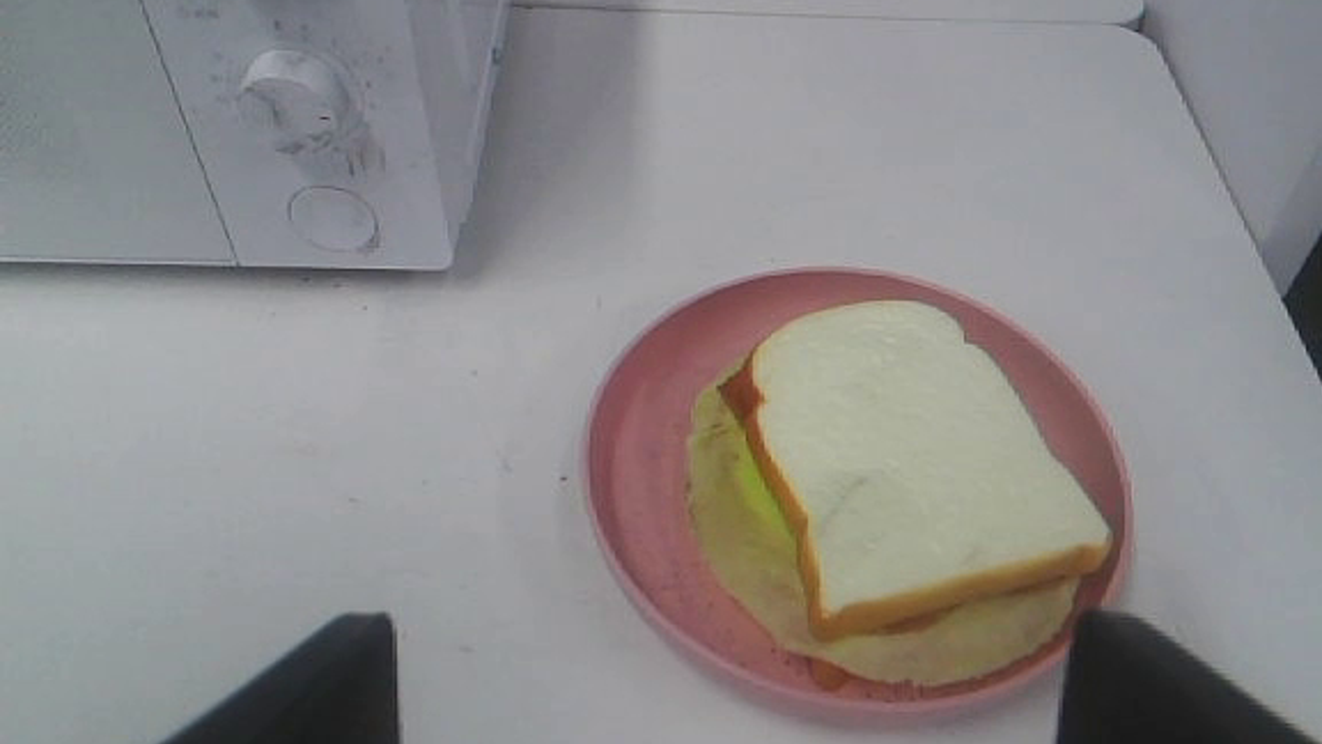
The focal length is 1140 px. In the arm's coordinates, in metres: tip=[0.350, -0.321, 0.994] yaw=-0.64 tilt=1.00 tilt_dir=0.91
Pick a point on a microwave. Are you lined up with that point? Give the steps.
Microwave: pixel (246, 74)
Spot straight below the gripper: below the image
Gap right in the image ~ -0.167 m
Gap up in the image ~ 0.305 m
Image right, in the arm's axes = (cos(yaw), sin(yaw)) = (cos(-0.64), sin(-0.64)) = (0.802, -0.597)
Image up, in the arm's axes = (-sin(yaw), cos(yaw)) = (0.597, 0.802)
Move = gap right * image right + gap up * image up = -0.167 * (0.802, -0.597) + 0.305 * (0.597, 0.802) = (0.048, 0.344) m
Target = tip + move = (0.350, -0.321) + (0.048, 0.344) = (0.398, 0.023) m
Length of the move = sqrt(0.048**2 + 0.344**2) = 0.347 m
Lined up (within 0.02 m)? 0.347 >= 0.02, so no
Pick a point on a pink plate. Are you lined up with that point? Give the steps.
Pink plate: pixel (646, 400)
Spot straight below the gripper: below the image
Gap right in the image ~ -0.017 m
Gap up in the image ~ 0.234 m
Image right, in the arm's axes = (cos(yaw), sin(yaw)) = (cos(-0.64), sin(-0.64)) = (0.802, -0.597)
Image up, in the arm's axes = (-sin(yaw), cos(yaw)) = (0.597, 0.802)
Move = gap right * image right + gap up * image up = -0.017 * (0.802, -0.597) + 0.234 * (0.597, 0.802) = (0.126, 0.198) m
Target = tip + move = (0.350, -0.321) + (0.126, 0.198) = (0.476, -0.123) m
Length of the move = sqrt(0.126**2 + 0.198**2) = 0.235 m
Lined up (within 0.02 m)? 0.235 >= 0.02, so no
